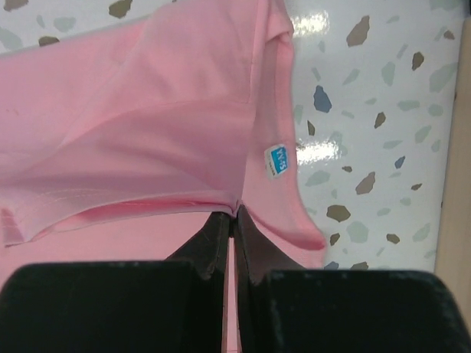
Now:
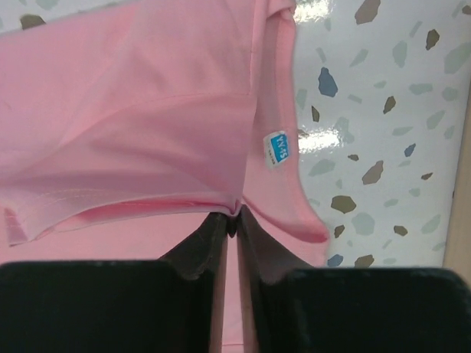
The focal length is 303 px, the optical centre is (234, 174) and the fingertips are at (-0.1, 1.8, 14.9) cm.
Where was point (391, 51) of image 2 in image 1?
[380, 71]
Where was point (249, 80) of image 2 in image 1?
[249, 89]
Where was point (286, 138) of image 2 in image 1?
[285, 151]
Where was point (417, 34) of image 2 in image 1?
[404, 55]
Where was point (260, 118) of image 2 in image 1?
[261, 132]
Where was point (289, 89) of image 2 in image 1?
[288, 106]
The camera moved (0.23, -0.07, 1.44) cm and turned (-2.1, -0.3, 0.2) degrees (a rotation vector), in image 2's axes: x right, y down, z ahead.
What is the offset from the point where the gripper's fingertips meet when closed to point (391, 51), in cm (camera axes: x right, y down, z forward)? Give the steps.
Match in image 1: (380, 71)
Lens distortion: small
Corrected for the turn = (380, 71) rotated by (2.1, 0.3, -0.2) degrees = (384, 58)
Shift in x = 384 - 391 = -7 px, too small to triangulate
Depth by eye ≈ 20.8 cm
Right of the camera ≈ 11.0 cm
Down from the camera ≈ -8.5 cm
From the fingertips = (right, down, depth) - fingertips = (11.0, -8.5, 20.8) - (-0.1, 1.8, 14.9) = (11.1, -10.3, 5.9) cm
Between the fingers? no
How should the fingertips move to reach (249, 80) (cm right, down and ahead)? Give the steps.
Match in image 1: (249, 89)
Lens distortion: small
Corrected for the turn = (249, 89) rotated by (2.1, 0.3, -0.2) degrees = (250, 77)
Shift in y = 77 - 80 = -3 px, too small to triangulate
Depth by eye ≈ 20.2 cm
Right of the camera = (x - centre x) × depth / focal length = (249 - 234) × 20.2 / 303 = 1.0 cm
Down from the camera = (y - centre y) × depth / focal length = (80 - 174) × 20.2 / 303 = -6.3 cm
From the fingertips = (right, down, depth) - fingertips = (1.0, -6.3, 20.2) - (-0.1, 1.8, 14.9) = (1.1, -8.1, 5.3) cm
Between the fingers? no
